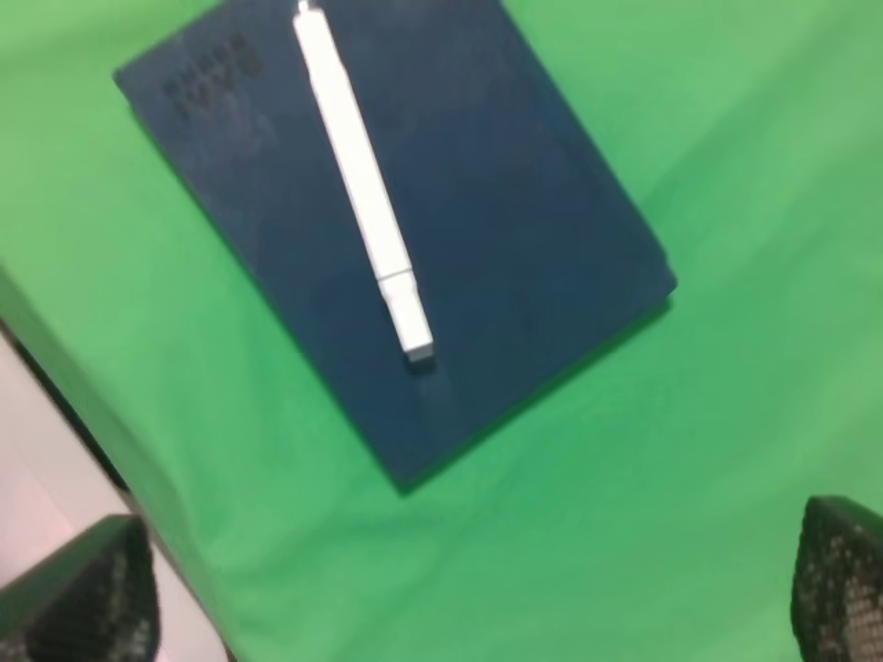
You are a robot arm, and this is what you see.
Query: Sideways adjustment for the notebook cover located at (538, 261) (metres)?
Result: right by 0.048 m
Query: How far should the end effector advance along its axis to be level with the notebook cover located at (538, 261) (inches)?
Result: 10.2 in
